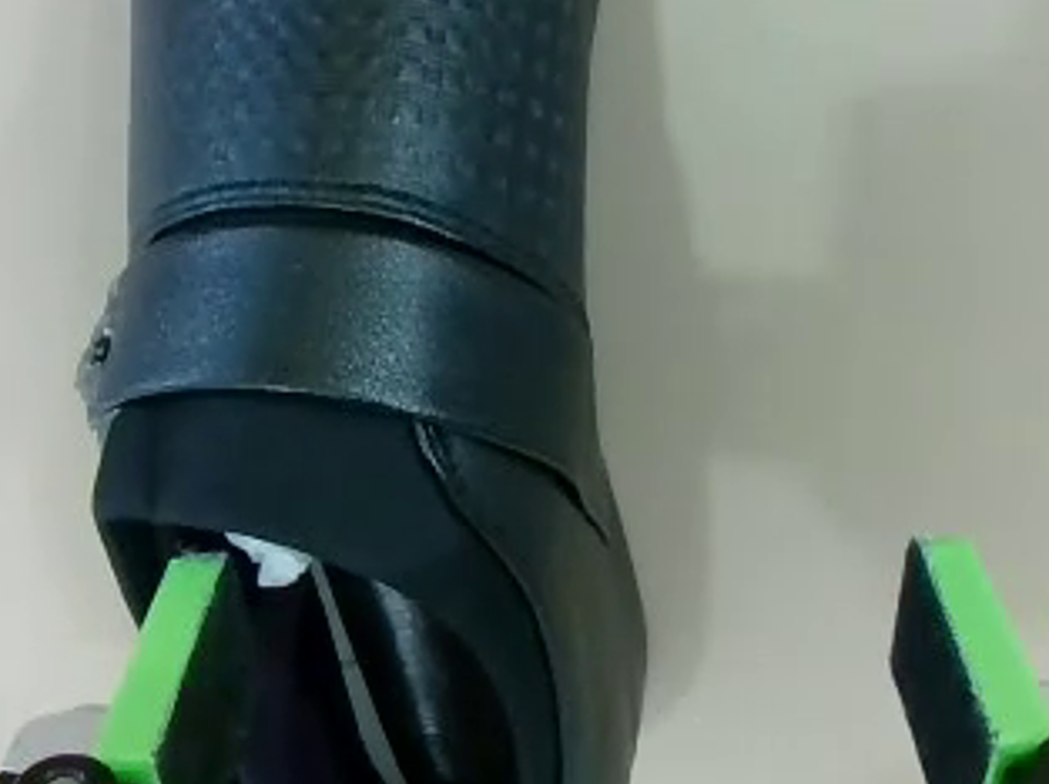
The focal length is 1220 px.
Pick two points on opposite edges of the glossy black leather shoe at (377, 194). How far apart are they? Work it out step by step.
True span ≈ 6.7 cm
Endpoints: (131, 209), (582, 182)
Apparent span = sqrt((582 - 131)^2 + (209 - 182)^2) = 452 px
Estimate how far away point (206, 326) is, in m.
0.153
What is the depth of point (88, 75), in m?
0.248
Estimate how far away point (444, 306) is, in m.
0.155
